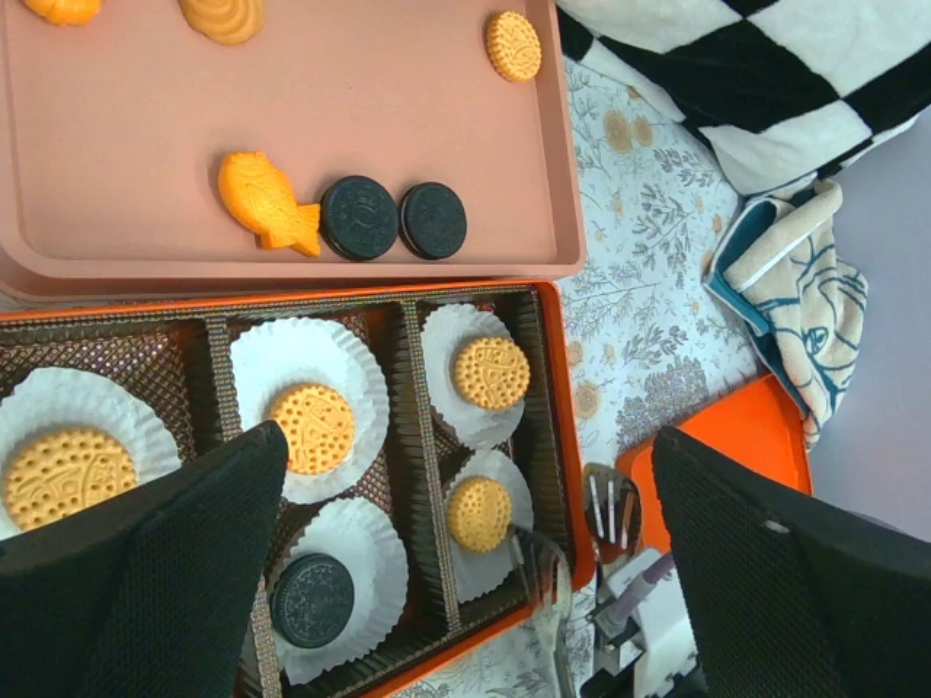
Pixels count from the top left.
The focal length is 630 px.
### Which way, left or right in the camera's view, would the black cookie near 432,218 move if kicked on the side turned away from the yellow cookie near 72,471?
left

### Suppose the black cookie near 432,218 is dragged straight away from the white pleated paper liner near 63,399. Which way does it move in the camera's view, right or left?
right

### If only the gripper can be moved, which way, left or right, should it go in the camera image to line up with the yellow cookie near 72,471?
left

